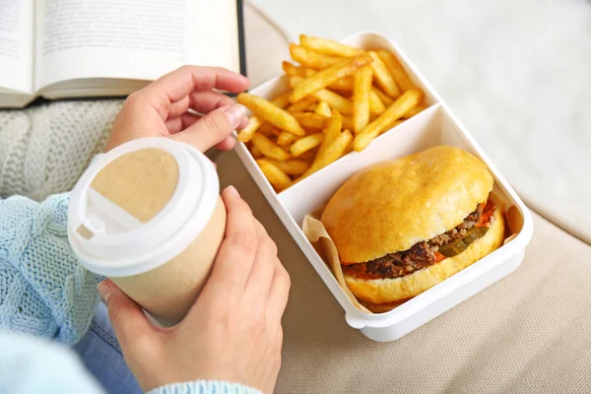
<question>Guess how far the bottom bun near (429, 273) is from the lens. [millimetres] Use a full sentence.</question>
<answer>The photo places the bottom bun near (429, 273) at a depth of 552 mm.</answer>
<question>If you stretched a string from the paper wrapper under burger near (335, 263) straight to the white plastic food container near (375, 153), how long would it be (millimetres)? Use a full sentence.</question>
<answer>The Euclidean distance from the paper wrapper under burger near (335, 263) to the white plastic food container near (375, 153) measures 96 mm.</answer>
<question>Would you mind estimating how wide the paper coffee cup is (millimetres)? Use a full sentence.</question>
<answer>To grasp the paper coffee cup, the gripper must open about 93 mm.</answer>
